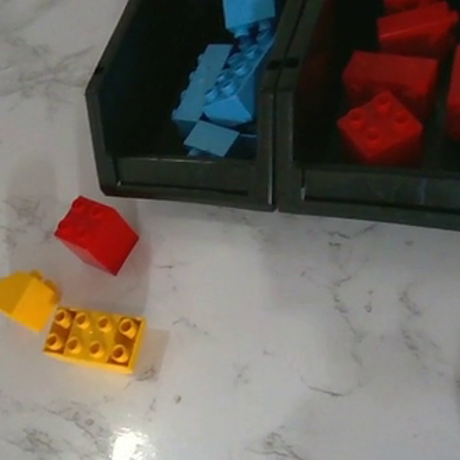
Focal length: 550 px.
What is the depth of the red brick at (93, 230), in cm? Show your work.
Real span ≈ 4.9 cm
Edges: (66, 213), (129, 254)
Span in pixels = √((129 − 66)² + (254 − 213)²) = 75 px
Depth = focal length × real span ÷ span in pixels = 550 × 4.9 ÷ 75 = 35.9 cm
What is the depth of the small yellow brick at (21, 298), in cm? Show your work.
Real span ≈ 3.3 cm
Edges: (10, 318), (37, 272)
Span in pixels = √((37 − 10)² + (318 − 272)²) = 53 px
Depth = focal length × real span ÷ span in pixels = 550 × 3.3 ÷ 53 = 34.2 cm
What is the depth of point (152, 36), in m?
0.367
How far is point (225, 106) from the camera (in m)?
0.331
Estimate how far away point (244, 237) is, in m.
0.341
